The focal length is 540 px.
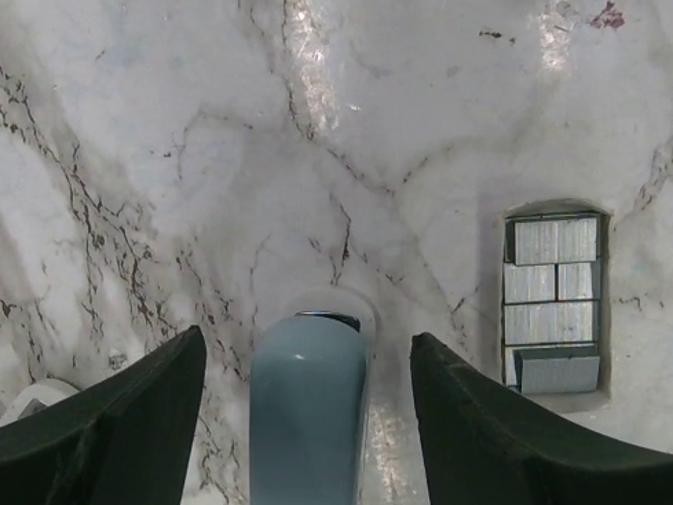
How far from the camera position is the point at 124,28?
165 mm

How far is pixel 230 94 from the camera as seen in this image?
0.539 ft

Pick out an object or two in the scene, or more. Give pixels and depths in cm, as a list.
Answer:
- light-blue stapler (306, 465): 12.8 cm
- staples (553, 303): 15.6 cm
- desk (92, 108): 16.9 cm

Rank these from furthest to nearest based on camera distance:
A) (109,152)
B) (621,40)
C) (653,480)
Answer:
(109,152), (621,40), (653,480)

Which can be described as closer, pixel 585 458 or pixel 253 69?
pixel 585 458

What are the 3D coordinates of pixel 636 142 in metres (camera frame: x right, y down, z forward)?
(0.085, -0.031, 0.154)

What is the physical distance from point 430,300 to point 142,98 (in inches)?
4.27

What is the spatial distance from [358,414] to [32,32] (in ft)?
0.498

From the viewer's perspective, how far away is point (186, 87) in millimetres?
165

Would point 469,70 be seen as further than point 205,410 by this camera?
No

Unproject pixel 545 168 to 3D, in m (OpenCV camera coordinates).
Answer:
(0.060, -0.024, 0.157)

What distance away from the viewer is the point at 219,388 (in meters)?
0.179

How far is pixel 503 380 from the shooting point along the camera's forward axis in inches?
6.41

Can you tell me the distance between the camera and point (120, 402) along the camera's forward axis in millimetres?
93

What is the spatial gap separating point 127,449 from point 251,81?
0.366 feet

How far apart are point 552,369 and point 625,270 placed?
3.7 centimetres

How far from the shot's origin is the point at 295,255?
0.169 meters

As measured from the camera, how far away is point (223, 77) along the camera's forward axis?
0.164 metres
